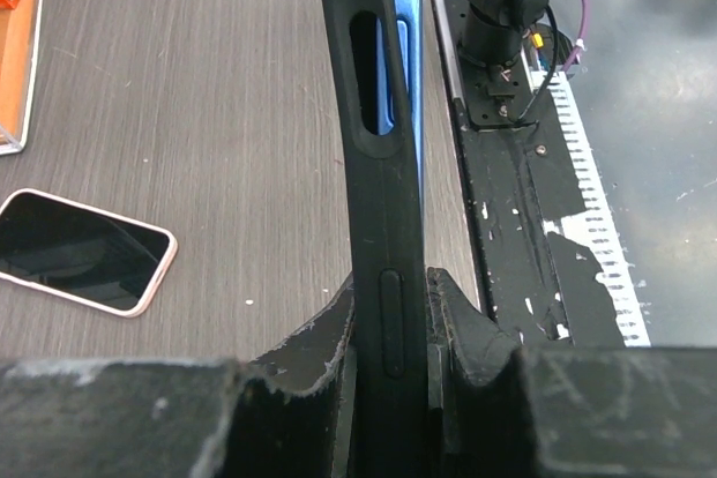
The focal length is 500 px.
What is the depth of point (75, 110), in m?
0.48
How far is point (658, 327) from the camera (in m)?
0.42
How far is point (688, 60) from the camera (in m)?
0.56
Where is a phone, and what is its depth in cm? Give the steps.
Location: (76, 252)
Endpoints: (58, 295), (87, 205)
Span in the image = √((87 − 58)² + (295 − 205)²) = 95 px
Actual span ≈ 7.8 cm
Depth = focal length × actual span / span in the image = 500 × 7.8 / 95 = 41.1 cm
